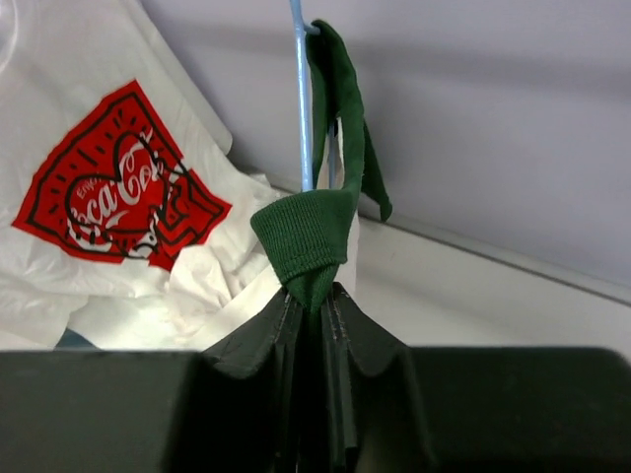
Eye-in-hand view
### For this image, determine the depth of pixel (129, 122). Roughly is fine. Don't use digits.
Five hundred thirty-four millimetres.

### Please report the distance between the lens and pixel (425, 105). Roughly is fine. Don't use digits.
Four hundred twenty-eight millimetres.

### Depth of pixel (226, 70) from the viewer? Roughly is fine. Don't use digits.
Five hundred forty-four millimetres.

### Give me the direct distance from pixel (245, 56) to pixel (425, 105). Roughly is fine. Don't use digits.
Two hundred forty-three millimetres.

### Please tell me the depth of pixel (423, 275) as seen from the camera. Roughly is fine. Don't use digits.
Five hundred fifty-nine millimetres.

